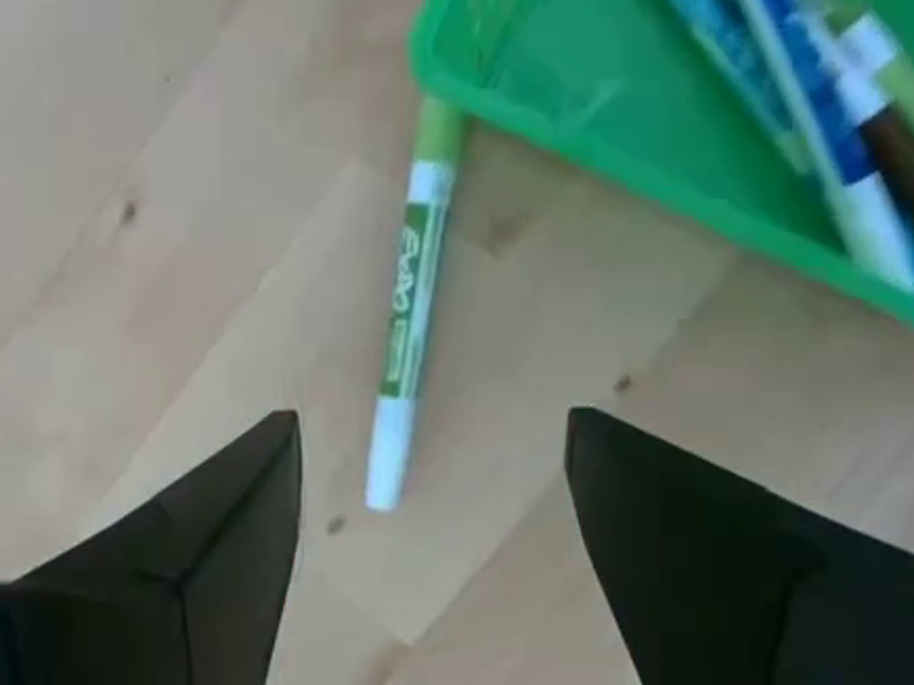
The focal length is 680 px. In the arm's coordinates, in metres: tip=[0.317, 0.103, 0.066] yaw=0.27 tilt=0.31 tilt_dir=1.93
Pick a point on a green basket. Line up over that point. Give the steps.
Green basket: pixel (552, 47)
Where the gripper would land: (413, 380)
Error right in the image ≈ 0.034 m
Error up in the image ≈ 0.082 m
Image right, in the arm's axes = (cos(yaw), sin(yaw)) = (cos(0.27), sin(0.27)) = (0.964, 0.267)
Image up, in the arm's axes = (-sin(yaw), cos(yaw)) = (-0.267, 0.964)
Move = error right × image right + error up × image up = 0.034 × (0.964, 0.267) + 0.082 × (-0.267, 0.964) = (0.011, 0.088) m
New position = tip + move = (0.317, 0.103) + (0.011, 0.088) = (0.328, 0.191) m
Length of the move = √(0.011² + 0.088²) = 0.089 m
Lined up before moving (within 0.02 m)? 0.089 ≥ 0.02, so no
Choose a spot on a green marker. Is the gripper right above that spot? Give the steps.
Green marker: pixel (388, 453)
Where the gripper would land: (413, 380)
Error right in the image ≈ -0.006 m
Error up in the image ≈ -0.019 m
Image right, in the arm's axes = (cos(yaw), sin(yaw)) = (cos(0.27), sin(0.27)) = (0.964, 0.267)
Image up, in the arm's axes = (-sin(yaw), cos(yaw)) = (-0.267, 0.964)
Move = error right × image right + error up × image up = -0.006 × (0.964, 0.267) + (-0.019) × (-0.267, 0.964) = (-0.001, -0.020) m
New position = tip + move = (0.317, 0.103) + (-0.001, -0.020) = (0.316, 0.083) m
Length of the move = √((-0.001)² + (-0.020)²) = 0.02002 m
Lined up (within 0.02 m)? 0.02002 ≥ 0.02, so no
